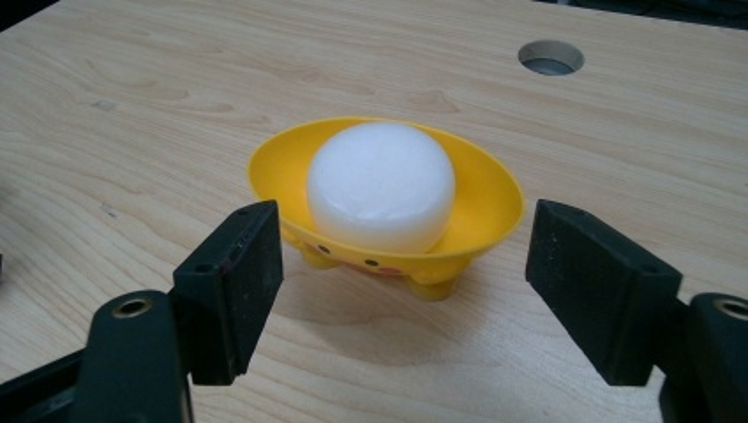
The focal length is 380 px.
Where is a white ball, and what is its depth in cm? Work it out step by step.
Location: (380, 178)
Edges: (309, 173), (452, 197)
Apparent size = sqrt((452 - 309)^2 + (197 - 173)^2) = 145 px
Actual size ≈ 6.2 cm
Depth = focal length * actual size / apparent size = 380 * 6.2 / 145 = 16.2 cm
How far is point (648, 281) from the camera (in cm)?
6.8
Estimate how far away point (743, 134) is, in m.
0.243
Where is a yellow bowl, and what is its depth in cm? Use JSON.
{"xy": [489, 201], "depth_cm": 17.5}
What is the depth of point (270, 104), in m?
0.300
